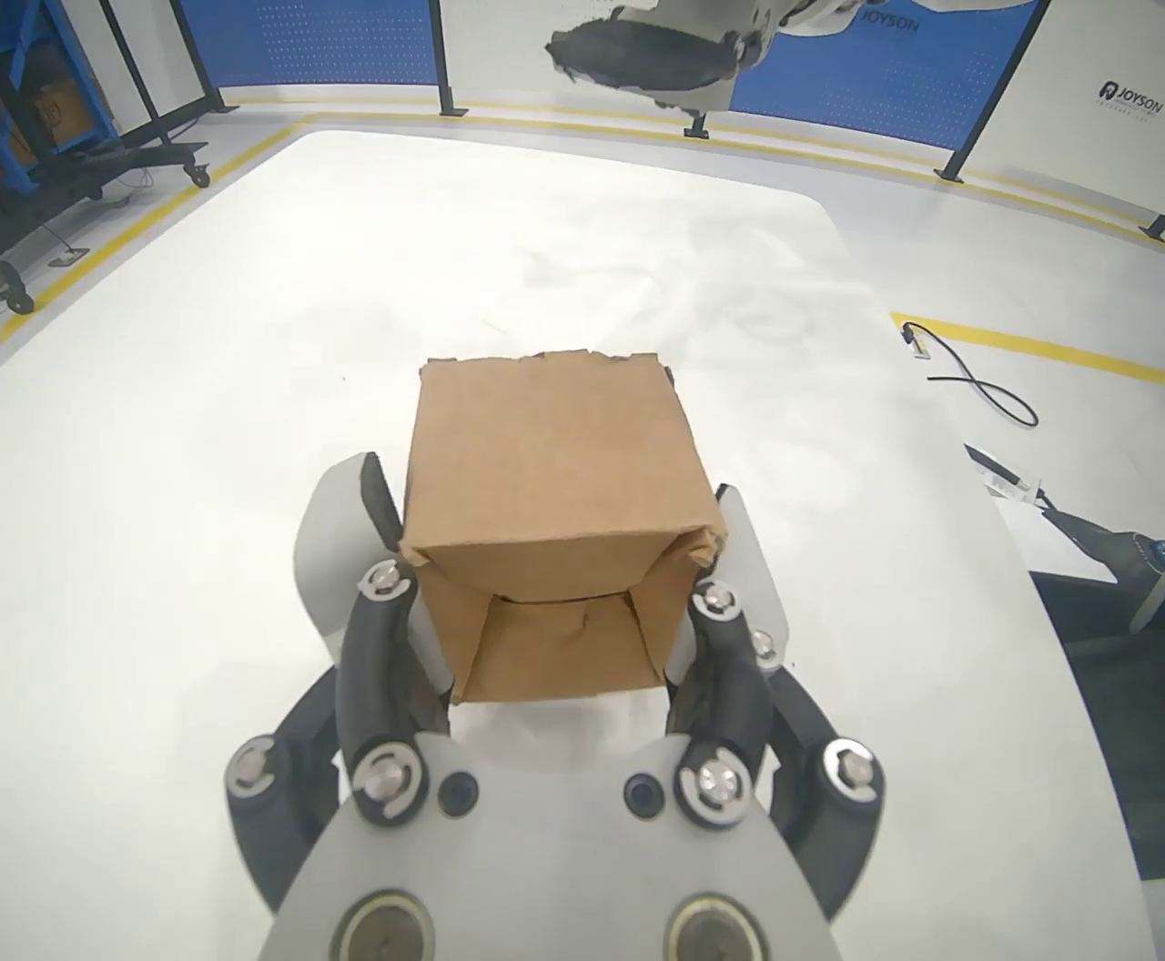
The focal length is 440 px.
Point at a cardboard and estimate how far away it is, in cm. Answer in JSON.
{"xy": [564, 521], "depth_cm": 10.0}
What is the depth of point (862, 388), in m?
0.280
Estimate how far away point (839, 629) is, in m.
0.181
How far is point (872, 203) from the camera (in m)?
1.975
